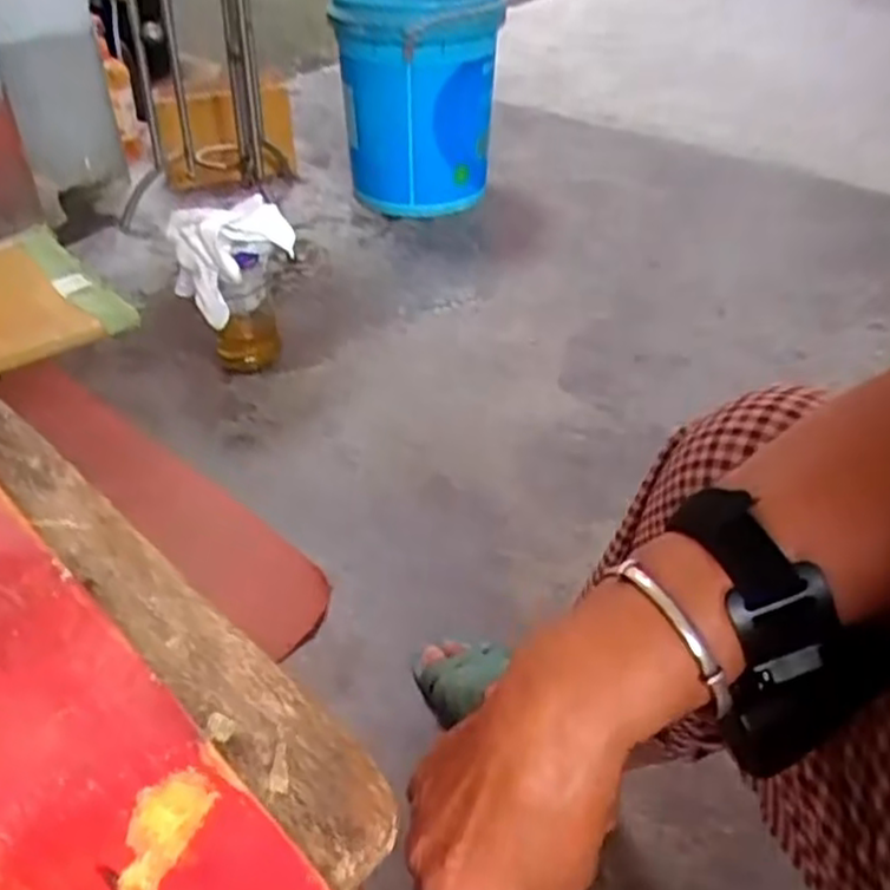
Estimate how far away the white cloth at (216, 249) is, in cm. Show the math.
Edge pixels: (178, 295), (273, 203)
Physical span ≈ 17.4 cm
Span in pixels = √((273 − 178)² + (295 − 203)²) = 132 px
Focal length ≈ 850 px
Distance = focal length × physical span / span in pixels = 850 × 17.4 / 132 = 112.0 cm
